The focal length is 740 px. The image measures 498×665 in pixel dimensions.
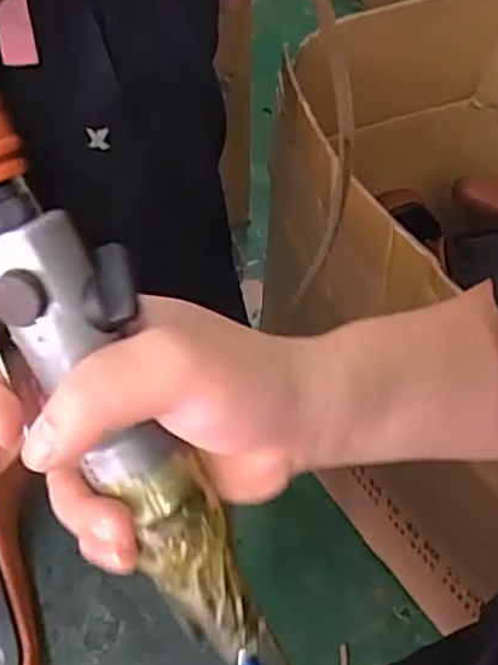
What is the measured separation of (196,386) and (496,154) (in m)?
1.104

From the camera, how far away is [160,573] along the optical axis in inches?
11.09

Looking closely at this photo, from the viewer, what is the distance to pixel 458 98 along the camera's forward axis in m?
1.181

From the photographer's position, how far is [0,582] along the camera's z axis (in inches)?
14.26

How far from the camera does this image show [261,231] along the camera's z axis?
1.900m

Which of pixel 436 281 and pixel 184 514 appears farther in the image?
pixel 436 281

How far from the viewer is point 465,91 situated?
1171mm

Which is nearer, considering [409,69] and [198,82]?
[198,82]

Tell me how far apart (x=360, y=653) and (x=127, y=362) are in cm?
102.4

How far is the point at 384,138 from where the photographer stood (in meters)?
1.182

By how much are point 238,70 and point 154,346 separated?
1.471 meters

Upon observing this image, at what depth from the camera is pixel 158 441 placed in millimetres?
272

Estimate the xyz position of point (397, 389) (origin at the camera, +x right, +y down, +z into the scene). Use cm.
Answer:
(6.3, 2.5, 31.4)

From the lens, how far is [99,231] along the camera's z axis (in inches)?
31.50

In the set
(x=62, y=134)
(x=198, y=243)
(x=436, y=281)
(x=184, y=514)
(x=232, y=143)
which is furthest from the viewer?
(x=232, y=143)

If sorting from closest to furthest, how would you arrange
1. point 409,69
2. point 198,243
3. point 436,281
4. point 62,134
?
point 436,281 → point 62,134 → point 198,243 → point 409,69

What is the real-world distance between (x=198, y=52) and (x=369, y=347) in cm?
51.0

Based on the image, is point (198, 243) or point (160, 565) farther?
point (198, 243)

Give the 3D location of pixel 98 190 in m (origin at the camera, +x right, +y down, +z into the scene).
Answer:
(-0.155, -0.144, 0.770)

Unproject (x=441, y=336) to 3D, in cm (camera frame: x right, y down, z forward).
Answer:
(9.0, 0.3, 34.7)

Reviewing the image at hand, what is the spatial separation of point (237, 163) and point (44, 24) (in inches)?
44.35

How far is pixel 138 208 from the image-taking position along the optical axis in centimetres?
79.9
